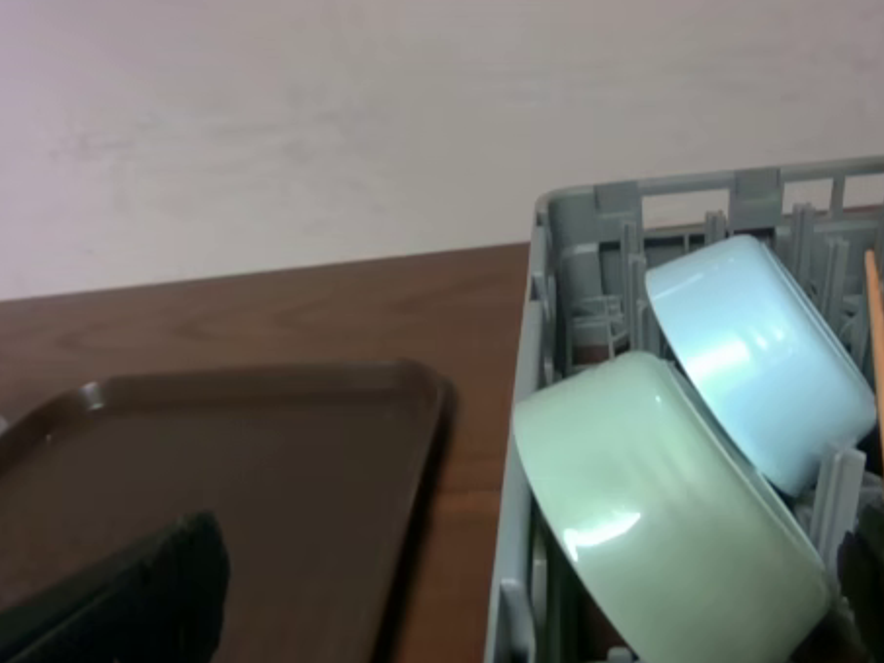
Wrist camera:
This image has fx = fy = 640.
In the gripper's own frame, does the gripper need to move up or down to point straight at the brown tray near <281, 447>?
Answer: The gripper should go down.
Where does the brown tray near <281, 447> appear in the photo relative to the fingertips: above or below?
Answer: In the photo, the brown tray near <281, 447> is above the fingertips.
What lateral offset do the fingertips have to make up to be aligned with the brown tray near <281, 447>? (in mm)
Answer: Best guess: 151 millimetres to the left.
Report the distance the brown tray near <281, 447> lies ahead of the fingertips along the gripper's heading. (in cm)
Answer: Roughly 25.1 centimetres.
